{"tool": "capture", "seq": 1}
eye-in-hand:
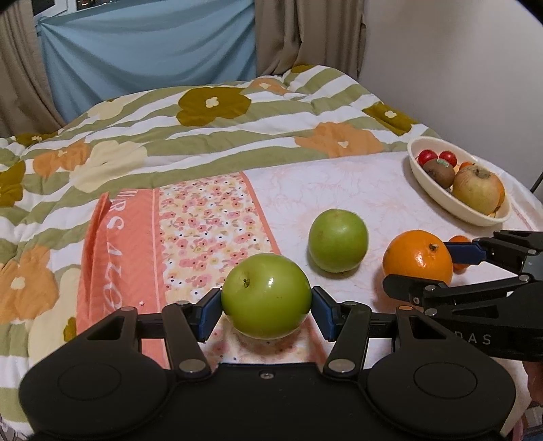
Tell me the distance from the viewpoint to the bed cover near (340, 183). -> 0.299 m
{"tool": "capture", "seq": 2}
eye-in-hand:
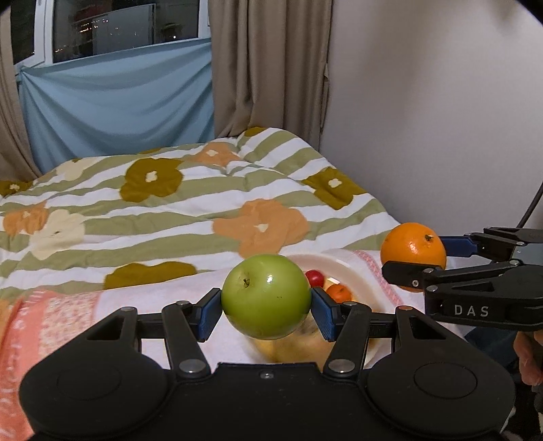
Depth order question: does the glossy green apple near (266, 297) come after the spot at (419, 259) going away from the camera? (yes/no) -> no
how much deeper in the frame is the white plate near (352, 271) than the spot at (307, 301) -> 0.227 m
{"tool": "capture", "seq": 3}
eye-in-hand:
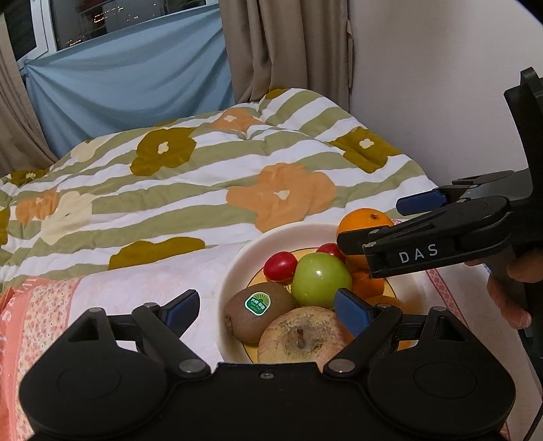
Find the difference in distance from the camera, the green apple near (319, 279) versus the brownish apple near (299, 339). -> 0.046 m
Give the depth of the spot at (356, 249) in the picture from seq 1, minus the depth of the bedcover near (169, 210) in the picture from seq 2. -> -0.570 m
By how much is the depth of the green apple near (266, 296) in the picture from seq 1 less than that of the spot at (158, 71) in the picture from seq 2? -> 0.924 m
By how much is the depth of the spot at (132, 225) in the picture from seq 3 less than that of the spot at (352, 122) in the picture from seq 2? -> 0.526 m
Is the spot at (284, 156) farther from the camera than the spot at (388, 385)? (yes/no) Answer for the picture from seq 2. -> yes
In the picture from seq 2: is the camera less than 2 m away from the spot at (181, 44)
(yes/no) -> yes
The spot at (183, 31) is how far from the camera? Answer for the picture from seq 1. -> 0.938 m
